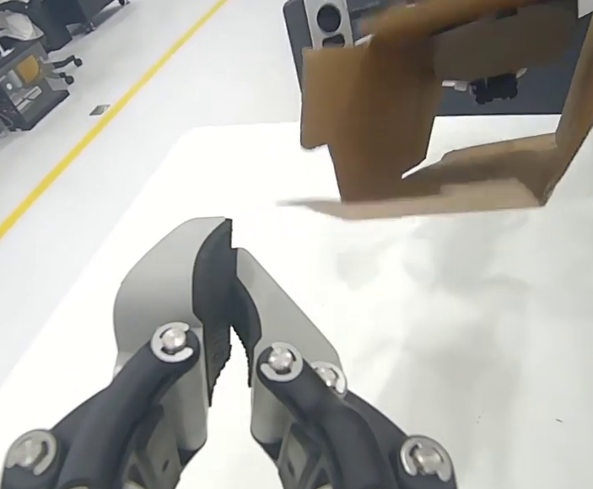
1. How far is pixel column 369, row 387 from me, looking through this camera? No need to be exact. Write numbers in words.
thirty-six centimetres
2. How far is pixel column 299, row 415 from me, looking through this camera? No need to be exact. Write numbers in words.
eight centimetres
3. How far is pixel column 263, row 299 from me, looking through this camera? No need to be exact. Write numbers in words.
eleven centimetres
4. How far is pixel column 188, row 170 from me, looking through this camera? No need to be exact. Write numbers in words.
sixty-three centimetres
5. How far is pixel column 419, row 432 from me, looking through this camera? No need to be exact. Write numbers in words.
thirty-three centimetres
6. How far is pixel column 231, row 308 from me, looking through this camera? No need to be exact. Write numbers in words.
twelve centimetres
7. What's the z-distance of pixel column 590, row 238 from the camera? No need to be exact. Write numbers in words.
forty-three centimetres
8. I want to know how far pixel column 263, row 299 is from pixel column 590, row 238. No need to be exact. Write numbers in words.
forty-three centimetres
